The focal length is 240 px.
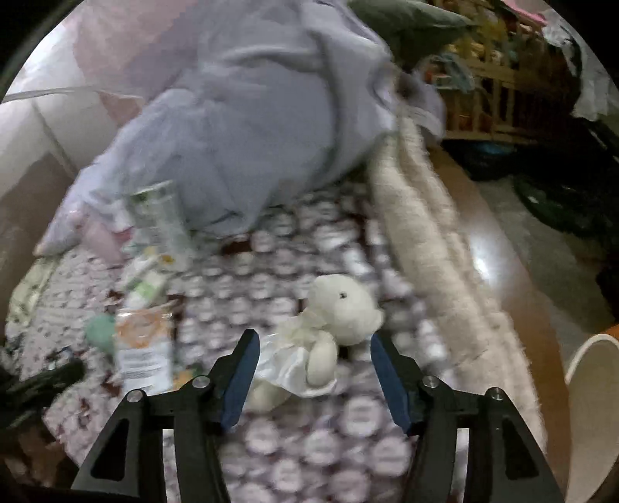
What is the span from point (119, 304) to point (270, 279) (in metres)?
0.313

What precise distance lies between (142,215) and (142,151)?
111 millimetres

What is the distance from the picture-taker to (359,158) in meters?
0.199

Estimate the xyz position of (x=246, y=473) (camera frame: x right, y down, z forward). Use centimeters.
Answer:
(-4.8, 14.9, 12.7)

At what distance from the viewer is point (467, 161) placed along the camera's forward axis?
0.737 m

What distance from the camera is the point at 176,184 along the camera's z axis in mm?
248

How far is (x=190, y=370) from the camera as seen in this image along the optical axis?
0.206 metres

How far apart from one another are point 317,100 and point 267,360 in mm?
211

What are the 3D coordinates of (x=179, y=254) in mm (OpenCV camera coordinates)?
(-167, -25, 270)

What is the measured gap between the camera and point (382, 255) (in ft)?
0.590

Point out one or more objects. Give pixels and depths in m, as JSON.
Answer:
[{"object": "white teddy", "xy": [341, 309], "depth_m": 0.149}, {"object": "wrapper", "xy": [142, 341], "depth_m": 0.220}]

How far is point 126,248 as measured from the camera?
349 millimetres

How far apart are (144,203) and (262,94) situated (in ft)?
0.596

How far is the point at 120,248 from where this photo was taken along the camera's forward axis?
40.6cm

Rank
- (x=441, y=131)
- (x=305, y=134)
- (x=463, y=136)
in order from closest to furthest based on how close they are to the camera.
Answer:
(x=305, y=134) → (x=441, y=131) → (x=463, y=136)

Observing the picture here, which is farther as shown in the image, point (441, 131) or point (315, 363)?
point (441, 131)

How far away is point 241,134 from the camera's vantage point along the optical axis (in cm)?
18.7

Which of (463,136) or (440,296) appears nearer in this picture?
(440,296)
